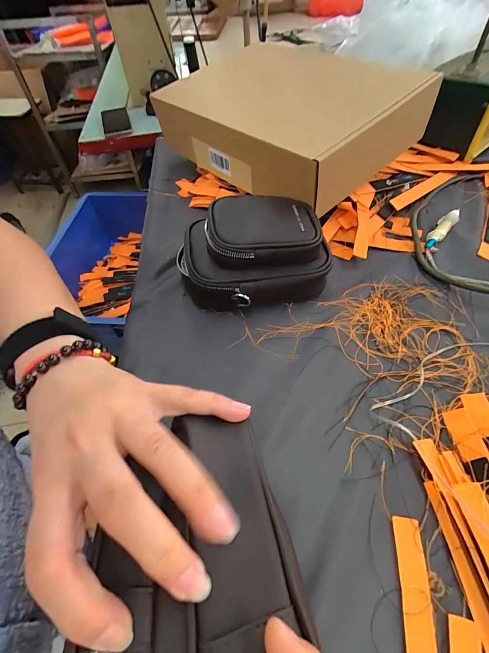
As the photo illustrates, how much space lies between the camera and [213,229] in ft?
1.119

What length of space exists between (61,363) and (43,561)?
0.116 m

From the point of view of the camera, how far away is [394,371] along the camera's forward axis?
12.92 inches

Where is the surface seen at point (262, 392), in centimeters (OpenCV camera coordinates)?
(1.9, 6.9, 31.6)

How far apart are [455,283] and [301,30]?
1.441 meters

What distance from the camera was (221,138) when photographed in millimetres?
420

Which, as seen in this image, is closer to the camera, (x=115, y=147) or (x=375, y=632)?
(x=375, y=632)

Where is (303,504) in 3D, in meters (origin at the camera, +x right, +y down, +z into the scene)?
(0.049, 0.148, 0.251)

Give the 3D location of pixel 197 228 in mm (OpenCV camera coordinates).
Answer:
(-60, -125, 385)

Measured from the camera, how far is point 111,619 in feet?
0.388

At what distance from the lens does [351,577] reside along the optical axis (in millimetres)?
229

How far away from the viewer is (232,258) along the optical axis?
1.108 ft

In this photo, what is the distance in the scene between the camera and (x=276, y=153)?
1.241 ft

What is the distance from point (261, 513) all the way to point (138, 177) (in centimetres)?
173.5

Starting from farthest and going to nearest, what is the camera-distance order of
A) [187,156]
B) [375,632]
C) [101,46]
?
1. [101,46]
2. [187,156]
3. [375,632]

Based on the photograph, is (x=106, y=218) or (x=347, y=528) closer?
(x=347, y=528)

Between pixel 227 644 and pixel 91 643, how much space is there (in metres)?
0.052

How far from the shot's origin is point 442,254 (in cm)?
44.8

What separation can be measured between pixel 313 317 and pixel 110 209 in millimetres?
766

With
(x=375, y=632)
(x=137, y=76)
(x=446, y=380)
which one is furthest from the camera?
(x=137, y=76)

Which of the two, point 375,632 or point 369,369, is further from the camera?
point 369,369

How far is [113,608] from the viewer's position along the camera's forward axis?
120 mm

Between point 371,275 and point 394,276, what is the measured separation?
3.2 centimetres
